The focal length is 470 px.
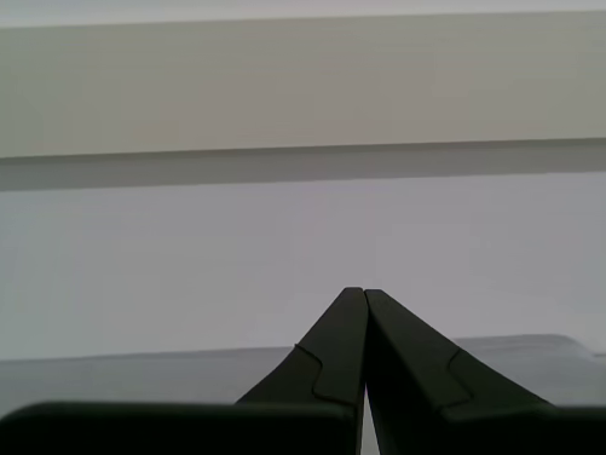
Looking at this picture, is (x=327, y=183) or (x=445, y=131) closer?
(x=445, y=131)

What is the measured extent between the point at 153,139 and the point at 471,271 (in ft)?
1.27

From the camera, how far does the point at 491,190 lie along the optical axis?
0.52 meters

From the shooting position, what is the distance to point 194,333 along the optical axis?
600 mm

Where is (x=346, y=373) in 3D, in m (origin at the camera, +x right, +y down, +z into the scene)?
(0.006, 0.021, 0.066)

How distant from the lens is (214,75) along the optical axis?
16.79 inches

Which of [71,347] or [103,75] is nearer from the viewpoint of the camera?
[103,75]

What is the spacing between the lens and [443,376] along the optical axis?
0.211 ft

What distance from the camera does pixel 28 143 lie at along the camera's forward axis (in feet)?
1.50

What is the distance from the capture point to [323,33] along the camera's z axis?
410mm

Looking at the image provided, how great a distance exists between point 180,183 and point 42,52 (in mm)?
177

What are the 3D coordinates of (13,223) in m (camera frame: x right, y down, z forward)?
(-0.329, -0.005, 0.546)

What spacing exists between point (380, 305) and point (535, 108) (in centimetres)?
42.0

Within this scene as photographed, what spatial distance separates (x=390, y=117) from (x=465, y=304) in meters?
0.27

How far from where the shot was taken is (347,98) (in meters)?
0.43

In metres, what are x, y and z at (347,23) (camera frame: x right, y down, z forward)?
(0.039, -0.177, 0.406)

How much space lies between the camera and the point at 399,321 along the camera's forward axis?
0.09 m

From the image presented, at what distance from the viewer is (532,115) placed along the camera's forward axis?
0.44m

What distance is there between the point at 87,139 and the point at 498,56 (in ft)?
1.28

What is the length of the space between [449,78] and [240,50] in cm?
19.1

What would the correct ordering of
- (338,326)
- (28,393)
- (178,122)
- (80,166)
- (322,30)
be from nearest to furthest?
(338,326), (322,30), (178,122), (80,166), (28,393)

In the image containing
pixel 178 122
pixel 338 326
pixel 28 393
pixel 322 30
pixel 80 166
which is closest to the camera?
pixel 338 326

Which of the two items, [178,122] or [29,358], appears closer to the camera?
[178,122]
